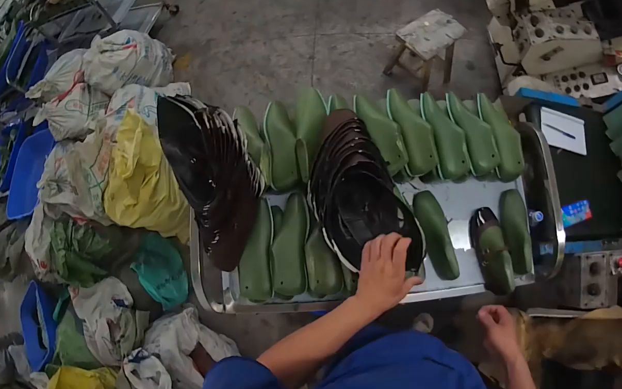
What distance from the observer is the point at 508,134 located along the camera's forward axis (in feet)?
2.332

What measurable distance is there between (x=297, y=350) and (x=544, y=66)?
1511 millimetres

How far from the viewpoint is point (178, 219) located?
148.0cm

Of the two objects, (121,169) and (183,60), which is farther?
(183,60)

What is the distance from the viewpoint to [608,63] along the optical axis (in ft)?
2.822

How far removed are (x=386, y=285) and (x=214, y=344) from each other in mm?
1096

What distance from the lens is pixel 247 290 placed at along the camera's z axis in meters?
0.716

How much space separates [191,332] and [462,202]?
1253 millimetres

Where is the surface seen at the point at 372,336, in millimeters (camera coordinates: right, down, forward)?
(114, 282, 579)

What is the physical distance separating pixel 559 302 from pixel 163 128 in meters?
1.370

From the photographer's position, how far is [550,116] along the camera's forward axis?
0.899m

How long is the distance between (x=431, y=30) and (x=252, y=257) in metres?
1.306

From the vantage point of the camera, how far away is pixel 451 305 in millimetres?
1523

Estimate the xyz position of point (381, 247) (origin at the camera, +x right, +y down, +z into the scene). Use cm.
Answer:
(13.4, 10.2, 59.1)

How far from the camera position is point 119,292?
1496 millimetres

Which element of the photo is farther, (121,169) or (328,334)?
(121,169)

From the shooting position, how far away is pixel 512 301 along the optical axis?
126.8 centimetres

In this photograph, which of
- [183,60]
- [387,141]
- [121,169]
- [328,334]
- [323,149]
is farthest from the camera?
[183,60]

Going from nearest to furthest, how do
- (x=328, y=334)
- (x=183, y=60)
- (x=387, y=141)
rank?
(x=328, y=334)
(x=387, y=141)
(x=183, y=60)

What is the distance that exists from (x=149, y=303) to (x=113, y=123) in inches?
39.04

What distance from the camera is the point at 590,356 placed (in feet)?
1.989

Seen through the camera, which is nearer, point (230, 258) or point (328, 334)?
point (328, 334)

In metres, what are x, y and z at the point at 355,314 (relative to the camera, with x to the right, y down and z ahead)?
(0.078, 0.227, 0.568)
